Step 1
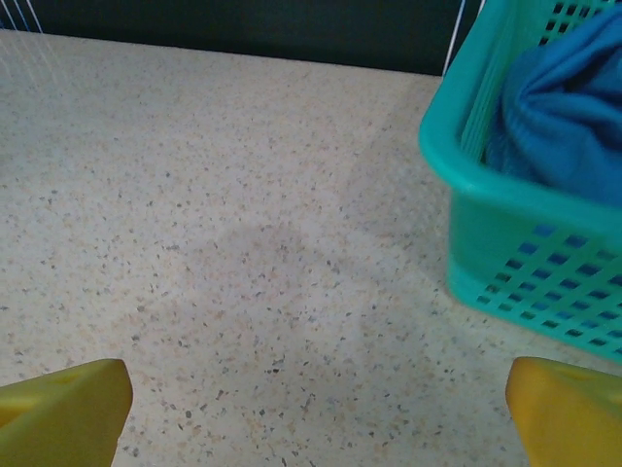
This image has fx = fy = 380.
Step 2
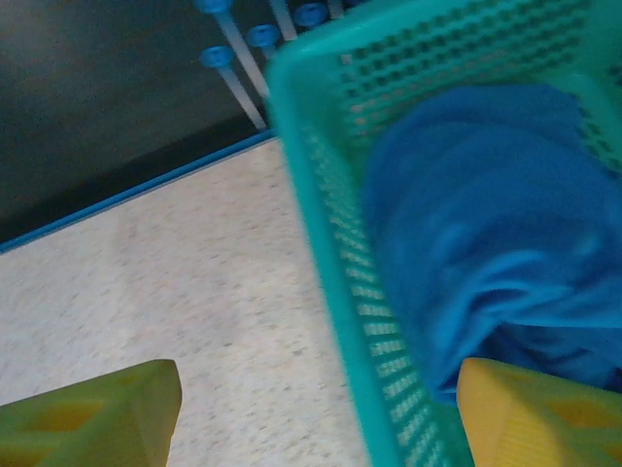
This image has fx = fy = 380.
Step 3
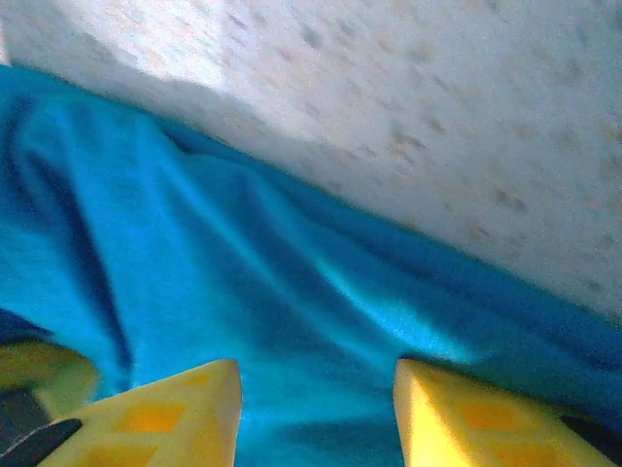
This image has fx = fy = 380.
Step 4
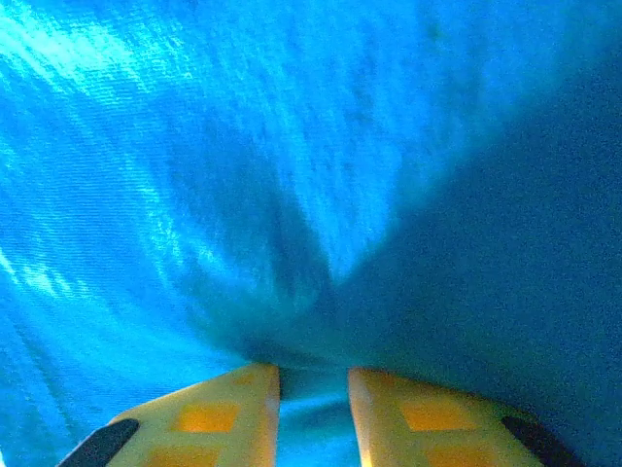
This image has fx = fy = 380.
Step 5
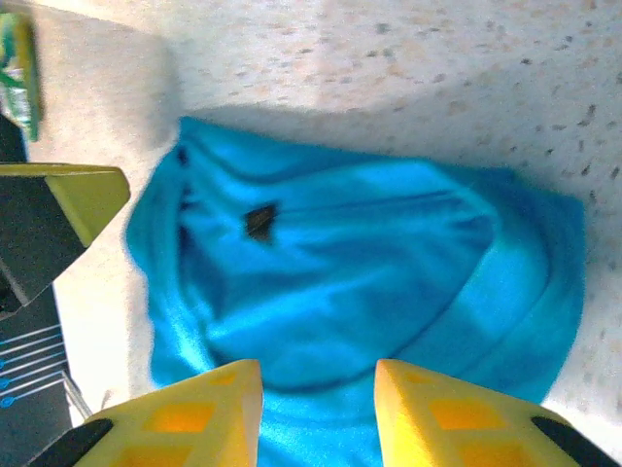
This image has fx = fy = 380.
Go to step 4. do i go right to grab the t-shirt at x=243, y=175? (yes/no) No.
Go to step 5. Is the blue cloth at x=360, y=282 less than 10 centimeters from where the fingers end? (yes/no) Yes.
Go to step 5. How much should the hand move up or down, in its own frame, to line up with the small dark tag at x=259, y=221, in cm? up: 1.1
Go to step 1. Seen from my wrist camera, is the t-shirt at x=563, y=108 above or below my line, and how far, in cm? up: 4.5
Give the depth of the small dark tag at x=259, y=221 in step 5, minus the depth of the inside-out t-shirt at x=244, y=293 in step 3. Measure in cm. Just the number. 4.2
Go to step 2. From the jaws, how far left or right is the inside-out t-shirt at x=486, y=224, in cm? right: 8.4
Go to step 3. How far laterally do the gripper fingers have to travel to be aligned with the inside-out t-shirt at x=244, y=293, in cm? left: 2.1
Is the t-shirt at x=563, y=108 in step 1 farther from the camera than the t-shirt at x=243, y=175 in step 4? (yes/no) Yes.
